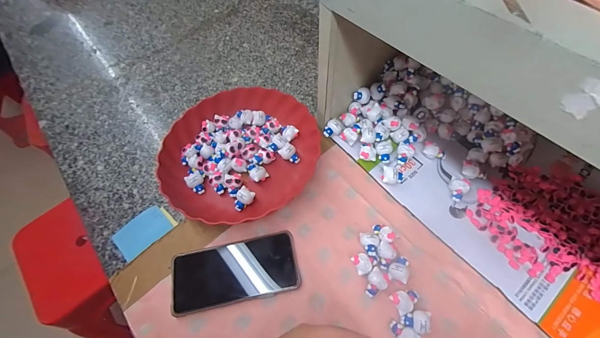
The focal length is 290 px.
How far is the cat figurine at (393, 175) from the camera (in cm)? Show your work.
Edge pixels: (381, 176), (402, 176)
Real span across the line of sight ≈ 3.2 cm
Apparent span = 402 - 381 = 21 px
Depth = focal length * real span / apparent span = 290 * 3.2 / 21 = 44.2 cm
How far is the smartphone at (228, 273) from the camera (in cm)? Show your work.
Edge pixels: (172, 287), (295, 258)
Real span across the line of sight ≈ 17.0 cm
Apparent span = sqrt((295 - 172)^2 + (287 - 258)^2) = 126 px
Depth = focal length * real span / apparent span = 290 * 17.0 / 126 = 39.1 cm
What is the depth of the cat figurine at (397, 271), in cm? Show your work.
Edge pixels: (401, 255), (401, 283)
Real span across the line of sight ≈ 3.6 cm
Apparent span = 283 - 255 = 28 px
Depth = focal length * real span / apparent span = 290 * 3.6 / 28 = 37.3 cm
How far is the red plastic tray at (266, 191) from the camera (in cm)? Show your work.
Edge pixels: (157, 155), (320, 155)
Real span across the line of sight ≈ 26.4 cm
Apparent span = 320 - 157 = 163 px
Depth = focal length * real span / apparent span = 290 * 26.4 / 163 = 47.0 cm
